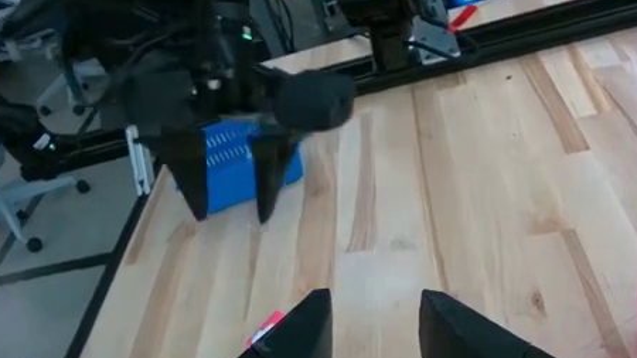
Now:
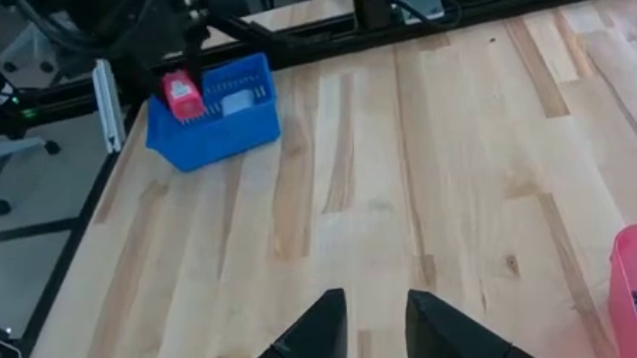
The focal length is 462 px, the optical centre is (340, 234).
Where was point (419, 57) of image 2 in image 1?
[437, 96]
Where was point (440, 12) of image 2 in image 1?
[457, 51]
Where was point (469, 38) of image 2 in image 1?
[486, 77]
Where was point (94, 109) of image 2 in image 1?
[125, 153]
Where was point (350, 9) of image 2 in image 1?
[368, 51]
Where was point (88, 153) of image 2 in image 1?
[117, 191]
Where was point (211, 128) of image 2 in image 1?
[235, 170]
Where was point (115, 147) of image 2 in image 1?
[144, 190]
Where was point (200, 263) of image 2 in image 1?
[227, 304]
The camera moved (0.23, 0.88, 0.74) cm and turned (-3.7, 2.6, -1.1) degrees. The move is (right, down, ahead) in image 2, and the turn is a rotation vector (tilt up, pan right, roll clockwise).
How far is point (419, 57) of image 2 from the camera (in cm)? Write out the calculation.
In image 1: (437, 96)
Lens distortion: small
Without the rotation = (437, 96) rotated by (3.7, -2.6, 1.1) degrees = (420, 66)
Disparity in y = 66 − 57 = 9 px, too small to triangulate
Depth by eye ≈ 57.4 cm
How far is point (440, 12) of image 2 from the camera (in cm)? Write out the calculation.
In image 1: (457, 51)
Lens distortion: small
Without the rotation = (457, 51) rotated by (3.7, -2.6, 1.1) degrees = (442, 20)
Disparity in y = 20 − 12 = 8 px, too small to triangulate
Depth by eye ≈ 58.7 cm
